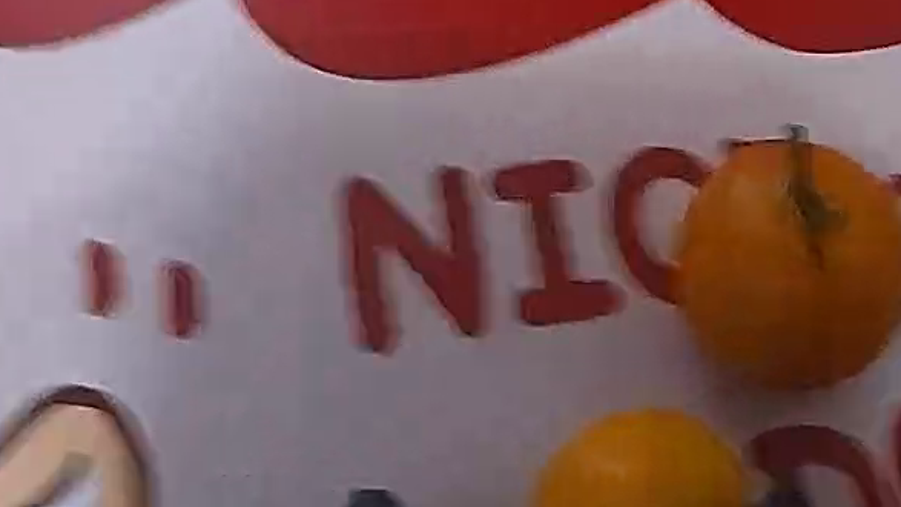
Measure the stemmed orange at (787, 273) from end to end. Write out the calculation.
Physical size ≈ 3.8 cm
Edge pixels: (722, 370), (862, 165)
Size in pixels = √((862 - 722)² + (370 - 165)²) = 248 px
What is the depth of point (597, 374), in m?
0.151
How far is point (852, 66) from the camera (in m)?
0.194
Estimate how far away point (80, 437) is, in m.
0.129
